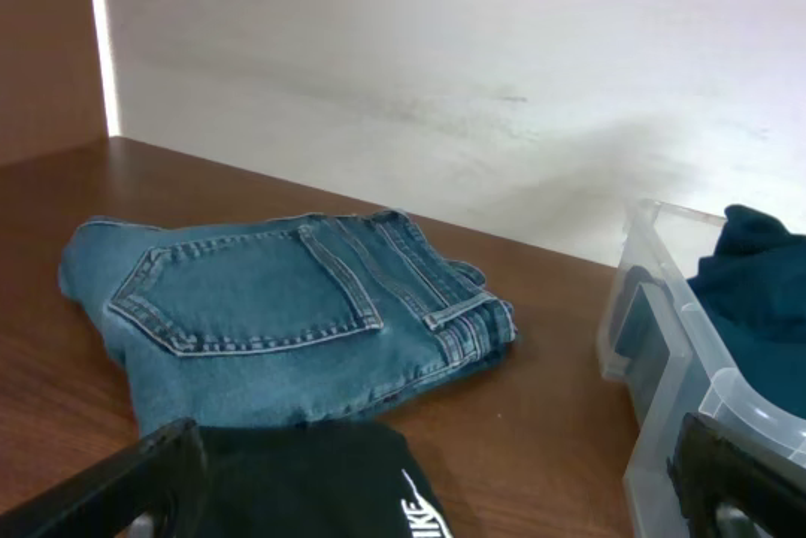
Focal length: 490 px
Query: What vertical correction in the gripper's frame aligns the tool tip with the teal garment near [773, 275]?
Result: 6.5 centimeters down
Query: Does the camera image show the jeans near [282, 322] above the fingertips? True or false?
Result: true
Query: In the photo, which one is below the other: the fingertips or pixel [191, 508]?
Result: pixel [191, 508]
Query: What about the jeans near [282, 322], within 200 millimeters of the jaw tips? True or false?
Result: false
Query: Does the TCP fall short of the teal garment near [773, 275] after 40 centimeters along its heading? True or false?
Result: false
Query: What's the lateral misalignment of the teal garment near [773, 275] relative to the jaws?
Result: 20.9 centimeters to the right
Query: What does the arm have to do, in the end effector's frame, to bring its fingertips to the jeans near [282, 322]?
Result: 10.4 centimeters to the left / 9.4 centimeters down / 19.3 centimeters forward
